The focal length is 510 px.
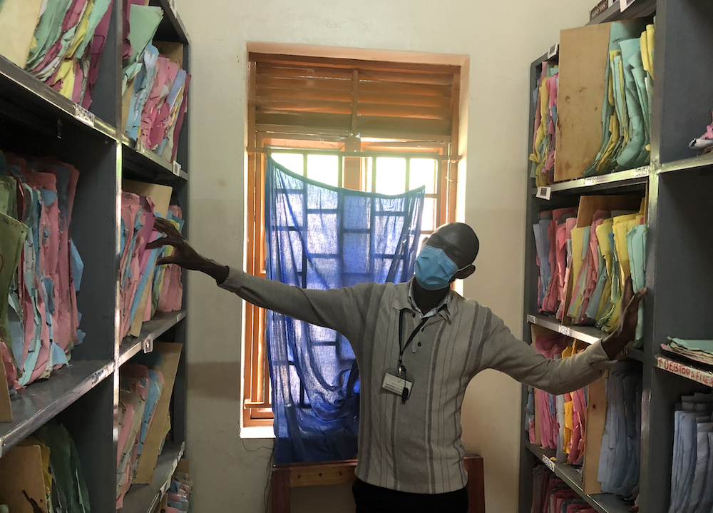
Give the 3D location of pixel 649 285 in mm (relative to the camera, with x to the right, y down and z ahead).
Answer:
(811, 79, 1412)

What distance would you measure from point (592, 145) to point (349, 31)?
3.70 ft

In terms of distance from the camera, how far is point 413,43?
2.26 m

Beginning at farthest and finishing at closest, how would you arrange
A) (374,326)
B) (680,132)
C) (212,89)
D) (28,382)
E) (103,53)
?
(212,89), (374,326), (680,132), (103,53), (28,382)

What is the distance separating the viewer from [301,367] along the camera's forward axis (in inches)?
85.1

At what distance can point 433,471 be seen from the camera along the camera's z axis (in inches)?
63.0

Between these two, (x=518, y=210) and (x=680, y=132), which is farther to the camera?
(x=518, y=210)

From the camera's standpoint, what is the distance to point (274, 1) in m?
2.18

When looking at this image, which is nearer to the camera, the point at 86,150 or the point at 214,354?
the point at 86,150

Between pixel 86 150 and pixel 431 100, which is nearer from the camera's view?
pixel 86 150

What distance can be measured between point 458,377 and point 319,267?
784 millimetres

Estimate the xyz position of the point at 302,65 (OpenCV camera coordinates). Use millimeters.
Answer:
(-250, -888, 2373)

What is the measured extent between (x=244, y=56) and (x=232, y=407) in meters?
1.51

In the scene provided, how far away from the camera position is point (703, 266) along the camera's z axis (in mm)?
1405

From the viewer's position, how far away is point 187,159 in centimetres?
213

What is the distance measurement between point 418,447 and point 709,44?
1.41 m

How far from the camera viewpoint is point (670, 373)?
55.1 inches

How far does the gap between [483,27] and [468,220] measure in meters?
0.87

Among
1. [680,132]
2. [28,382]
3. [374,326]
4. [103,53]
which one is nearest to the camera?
[28,382]

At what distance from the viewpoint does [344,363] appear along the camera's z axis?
2.19 meters

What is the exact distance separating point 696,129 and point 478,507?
1644mm

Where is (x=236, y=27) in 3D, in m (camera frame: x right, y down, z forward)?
(-0.51, -0.97, 2.16)

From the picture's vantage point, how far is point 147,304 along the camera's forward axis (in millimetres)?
1597
